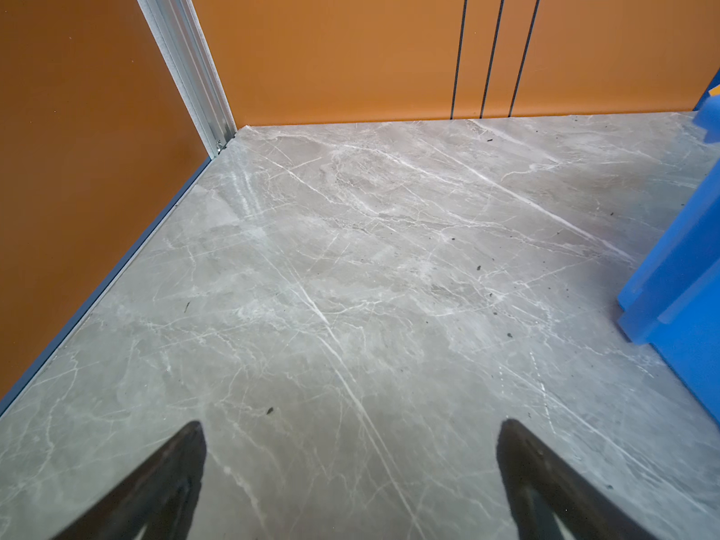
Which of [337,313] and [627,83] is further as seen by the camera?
[627,83]

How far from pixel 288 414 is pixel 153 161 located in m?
0.351

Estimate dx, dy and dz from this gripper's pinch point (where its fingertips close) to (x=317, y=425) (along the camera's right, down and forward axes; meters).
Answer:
(-0.021, 0.029, 0.069)

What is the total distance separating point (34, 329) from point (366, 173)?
0.326 m

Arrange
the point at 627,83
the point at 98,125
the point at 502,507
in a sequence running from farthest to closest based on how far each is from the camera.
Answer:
the point at 627,83 > the point at 98,125 > the point at 502,507

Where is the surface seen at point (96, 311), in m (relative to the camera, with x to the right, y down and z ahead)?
(-0.204, 0.030, 0.231)

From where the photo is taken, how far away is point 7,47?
225 mm

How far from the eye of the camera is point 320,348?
19.3cm

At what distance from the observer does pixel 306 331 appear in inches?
7.94

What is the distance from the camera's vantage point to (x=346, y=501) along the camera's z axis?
14.2 cm

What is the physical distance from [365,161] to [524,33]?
0.732ft

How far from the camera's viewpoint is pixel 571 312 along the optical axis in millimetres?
193

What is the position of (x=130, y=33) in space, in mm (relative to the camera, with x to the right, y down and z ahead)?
(-251, -243, 322)

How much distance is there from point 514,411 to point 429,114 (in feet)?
1.203

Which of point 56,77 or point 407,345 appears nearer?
point 407,345

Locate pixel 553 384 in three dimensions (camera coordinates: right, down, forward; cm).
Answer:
(10.5, 5.8, 16.7)

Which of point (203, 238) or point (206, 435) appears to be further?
point (203, 238)

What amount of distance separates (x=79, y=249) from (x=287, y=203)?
206 mm

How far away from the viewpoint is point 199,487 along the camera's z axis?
9.0 centimetres

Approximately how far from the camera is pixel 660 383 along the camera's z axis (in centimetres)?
16.2

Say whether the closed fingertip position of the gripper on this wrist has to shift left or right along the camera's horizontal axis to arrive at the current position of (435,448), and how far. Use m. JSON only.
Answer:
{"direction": "right", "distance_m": 0.040}

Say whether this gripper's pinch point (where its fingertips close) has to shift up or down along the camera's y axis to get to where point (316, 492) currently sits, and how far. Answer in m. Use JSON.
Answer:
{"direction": "down", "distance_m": 0.050}

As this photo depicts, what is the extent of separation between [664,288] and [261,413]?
213mm

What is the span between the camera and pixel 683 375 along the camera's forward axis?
6.25 inches

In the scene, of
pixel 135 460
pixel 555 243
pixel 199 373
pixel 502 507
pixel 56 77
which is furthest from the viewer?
pixel 56 77

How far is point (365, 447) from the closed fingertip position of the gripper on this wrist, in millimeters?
70

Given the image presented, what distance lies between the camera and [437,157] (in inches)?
12.70
